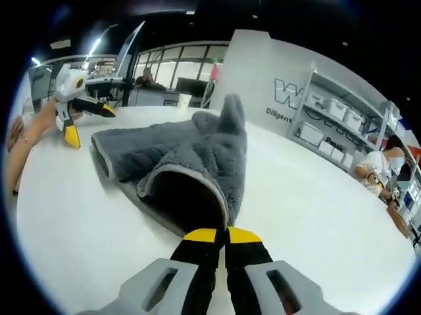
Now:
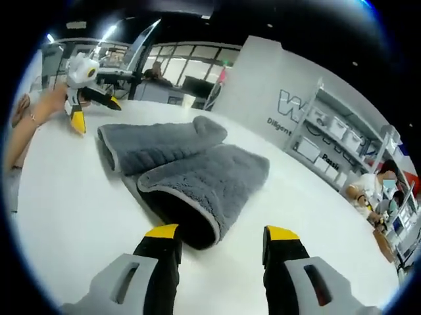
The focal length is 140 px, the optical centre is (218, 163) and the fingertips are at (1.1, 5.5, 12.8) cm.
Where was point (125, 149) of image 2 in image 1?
[118, 152]
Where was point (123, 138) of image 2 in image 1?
[118, 142]
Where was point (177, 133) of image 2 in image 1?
[176, 131]
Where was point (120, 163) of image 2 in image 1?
[114, 168]
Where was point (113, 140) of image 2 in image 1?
[107, 145]
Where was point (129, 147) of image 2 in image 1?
[122, 150]
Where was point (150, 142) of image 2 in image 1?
[147, 143]
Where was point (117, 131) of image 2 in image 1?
[111, 137]
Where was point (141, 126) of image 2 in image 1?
[136, 129]
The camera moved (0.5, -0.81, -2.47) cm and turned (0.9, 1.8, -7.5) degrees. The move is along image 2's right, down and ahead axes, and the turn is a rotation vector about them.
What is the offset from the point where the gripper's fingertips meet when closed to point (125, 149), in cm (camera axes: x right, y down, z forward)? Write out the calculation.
Same point in image 1: (118, 152)
Lens distortion: too large to triangulate
Depth by eye ~ 16.6 cm
Right of the camera ~ -13.3 cm
Down from the camera ~ -2.0 cm
From the fingertips = (right, down, depth) - fingertips = (-13.3, -2.0, 16.6) - (1.1, 5.5, 12.8) = (-14.4, -7.5, 3.8) cm
Between the fingers? no
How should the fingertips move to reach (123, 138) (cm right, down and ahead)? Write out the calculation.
Same point in image 1: (118, 142)
Lens distortion: too large to triangulate
Depth by eye ~ 20.0 cm
Right of the camera ~ -16.5 cm
Down from the camera ~ -4.5 cm
From the fingertips = (right, down, depth) - fingertips = (-16.5, -4.5, 20.0) - (1.1, 5.5, 12.8) = (-17.6, -10.0, 7.2) cm
Between the fingers? no
